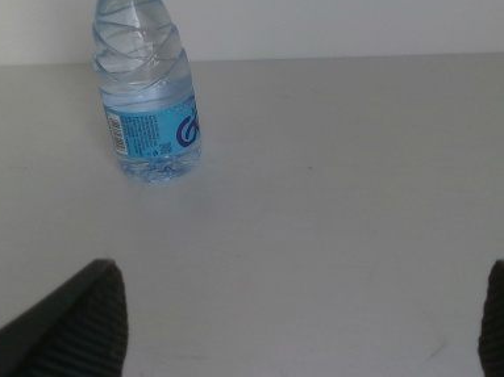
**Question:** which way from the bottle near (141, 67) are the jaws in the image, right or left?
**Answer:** Right.

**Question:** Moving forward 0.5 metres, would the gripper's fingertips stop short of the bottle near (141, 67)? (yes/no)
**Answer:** No.

